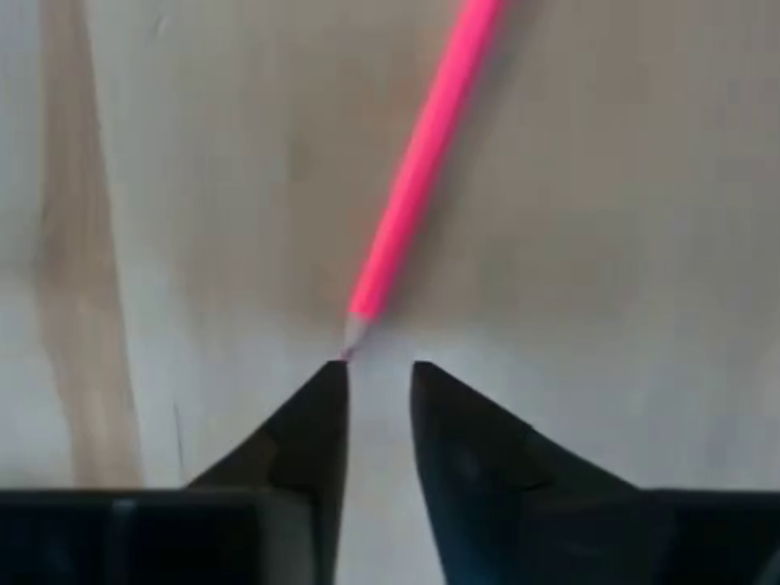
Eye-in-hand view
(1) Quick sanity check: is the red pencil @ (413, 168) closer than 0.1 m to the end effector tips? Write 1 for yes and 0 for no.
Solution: 1
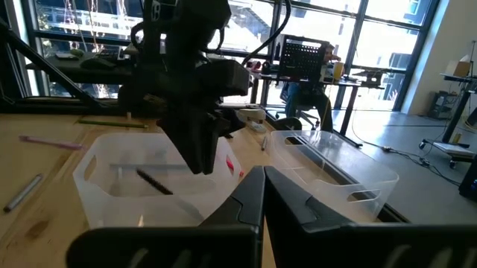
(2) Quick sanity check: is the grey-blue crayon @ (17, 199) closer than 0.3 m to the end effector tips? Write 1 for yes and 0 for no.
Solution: 0
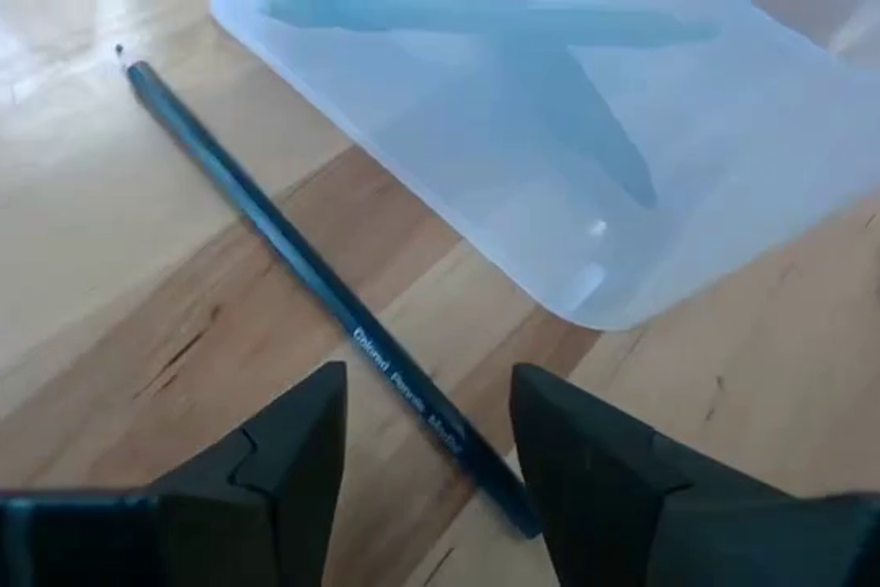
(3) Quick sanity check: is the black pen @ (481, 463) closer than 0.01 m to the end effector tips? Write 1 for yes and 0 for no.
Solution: 0
